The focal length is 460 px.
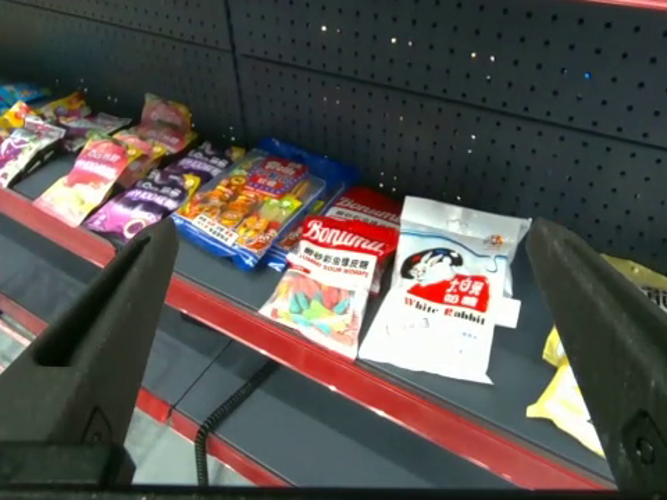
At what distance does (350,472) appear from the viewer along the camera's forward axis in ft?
2.653

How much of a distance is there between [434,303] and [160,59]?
62.5 centimetres

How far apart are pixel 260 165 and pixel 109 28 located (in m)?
0.399

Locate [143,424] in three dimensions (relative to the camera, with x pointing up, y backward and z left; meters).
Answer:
(-0.380, -0.977, 0.411)

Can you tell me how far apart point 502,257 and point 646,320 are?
1.595 ft

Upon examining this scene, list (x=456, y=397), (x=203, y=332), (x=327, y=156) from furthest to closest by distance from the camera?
(x=203, y=332) > (x=327, y=156) > (x=456, y=397)

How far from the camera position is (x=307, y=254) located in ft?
1.898

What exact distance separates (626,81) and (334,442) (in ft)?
2.320

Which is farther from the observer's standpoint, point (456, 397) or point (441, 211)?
point (441, 211)

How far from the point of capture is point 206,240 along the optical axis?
1.987 feet

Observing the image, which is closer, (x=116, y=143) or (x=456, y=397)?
(x=456, y=397)

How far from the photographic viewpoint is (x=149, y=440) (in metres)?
0.956

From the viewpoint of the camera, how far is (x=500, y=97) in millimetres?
549

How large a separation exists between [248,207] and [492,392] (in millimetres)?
388

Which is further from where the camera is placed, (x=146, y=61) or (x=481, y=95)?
(x=146, y=61)

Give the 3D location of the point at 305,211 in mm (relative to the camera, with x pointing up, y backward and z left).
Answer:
(53, -649, 40)

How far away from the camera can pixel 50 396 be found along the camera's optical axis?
2.79 inches

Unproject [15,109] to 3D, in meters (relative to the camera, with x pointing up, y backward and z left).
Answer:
(0.277, -0.873, 0.622)

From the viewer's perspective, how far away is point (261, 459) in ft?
2.705

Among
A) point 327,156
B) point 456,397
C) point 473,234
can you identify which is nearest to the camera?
point 456,397

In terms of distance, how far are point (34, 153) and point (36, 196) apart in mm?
92

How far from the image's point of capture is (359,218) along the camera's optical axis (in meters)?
0.641

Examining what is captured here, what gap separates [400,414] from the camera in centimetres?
49.2
